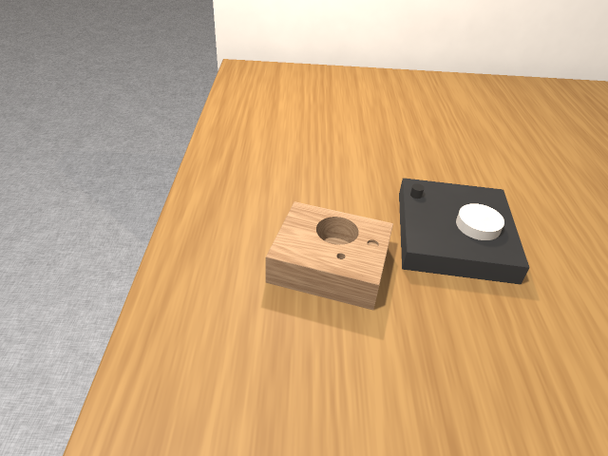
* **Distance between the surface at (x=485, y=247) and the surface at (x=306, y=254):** 18.0 cm
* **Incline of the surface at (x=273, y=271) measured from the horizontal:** 90°
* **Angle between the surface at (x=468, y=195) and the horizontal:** 0°
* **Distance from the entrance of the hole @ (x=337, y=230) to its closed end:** 2.9 cm
